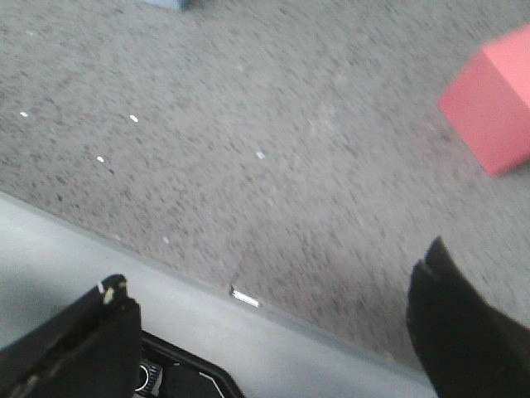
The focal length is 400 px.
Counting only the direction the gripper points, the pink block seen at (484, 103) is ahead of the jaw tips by 132 mm.
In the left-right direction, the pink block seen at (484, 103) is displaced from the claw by 123 mm right.
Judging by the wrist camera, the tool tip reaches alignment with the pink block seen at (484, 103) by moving up.
